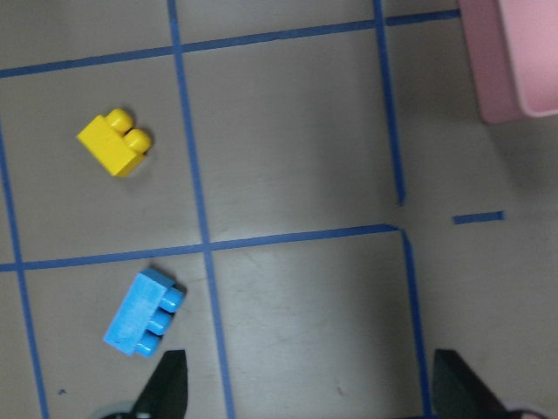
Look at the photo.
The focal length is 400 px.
Prompt: camera to the surface at (112, 182) distance pls
(in metres) Number only.
Response: 0.495

Prompt: Where along the depth axis is the surface at (437, 37), counting from the camera? (in metres) Number only.
Response: 0.468

Prompt: Is distance camera to the surface at (409, 298) smaller than 0.7 meters? True or false?
Response: true

Prompt: How much is the distance from the surface at (151, 157) to the surface at (437, 37)? (in metres) Number only.
Response: 0.365

Prompt: Distance, the surface at (293, 191) to the surface at (30, 285)? (in metres) Number only.
Response: 0.351

Prompt: the depth at the surface at (30, 285)? (in metres) Number only.
Response: 0.507

Prompt: The surface at (151, 157) — depth? (in metres) Number only.
Response: 0.491

Prompt: What depth would a depth sensor at the camera report for the surface at (217, 346)? (in metres) Number only.
Response: 0.500

